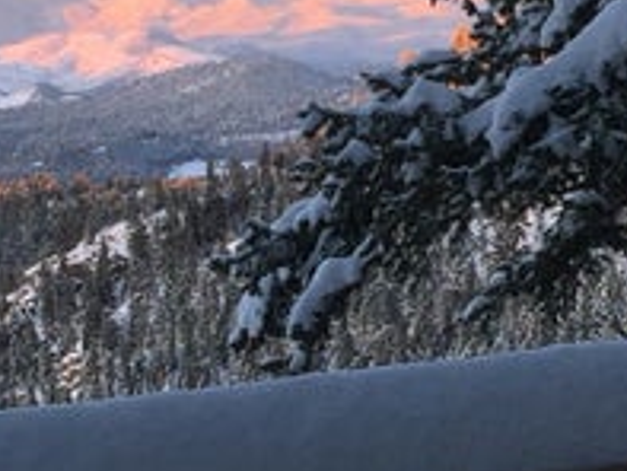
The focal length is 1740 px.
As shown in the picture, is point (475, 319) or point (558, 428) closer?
point (558, 428)

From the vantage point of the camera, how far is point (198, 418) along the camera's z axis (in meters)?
1.53

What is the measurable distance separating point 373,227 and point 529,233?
7.30 ft

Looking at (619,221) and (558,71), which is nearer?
(558,71)

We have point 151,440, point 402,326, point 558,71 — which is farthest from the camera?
point 402,326

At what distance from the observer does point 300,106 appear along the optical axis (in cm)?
1063

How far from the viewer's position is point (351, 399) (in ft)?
5.14

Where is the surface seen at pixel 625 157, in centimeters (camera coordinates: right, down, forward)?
(177, -44, 979)

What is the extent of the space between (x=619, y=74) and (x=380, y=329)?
164 feet

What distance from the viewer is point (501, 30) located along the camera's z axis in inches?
460

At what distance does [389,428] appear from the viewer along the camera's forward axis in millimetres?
1547

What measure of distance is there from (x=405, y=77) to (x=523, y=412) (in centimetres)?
938

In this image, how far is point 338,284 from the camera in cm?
1015

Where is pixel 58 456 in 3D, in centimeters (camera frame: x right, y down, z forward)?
(-21, 18, 145)

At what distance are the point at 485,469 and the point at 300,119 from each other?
29.2 feet

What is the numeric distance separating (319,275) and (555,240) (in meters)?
1.64

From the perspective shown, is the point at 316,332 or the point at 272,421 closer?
the point at 272,421

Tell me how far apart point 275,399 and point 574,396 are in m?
0.29

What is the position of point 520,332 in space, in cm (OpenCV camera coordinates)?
(283, 133, 2373)

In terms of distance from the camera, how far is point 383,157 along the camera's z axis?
10200mm

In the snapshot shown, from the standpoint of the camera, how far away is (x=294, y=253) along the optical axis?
10.7 meters

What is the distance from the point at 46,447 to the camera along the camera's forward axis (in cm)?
145

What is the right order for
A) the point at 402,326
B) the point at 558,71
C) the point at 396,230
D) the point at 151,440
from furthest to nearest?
the point at 402,326
the point at 396,230
the point at 558,71
the point at 151,440
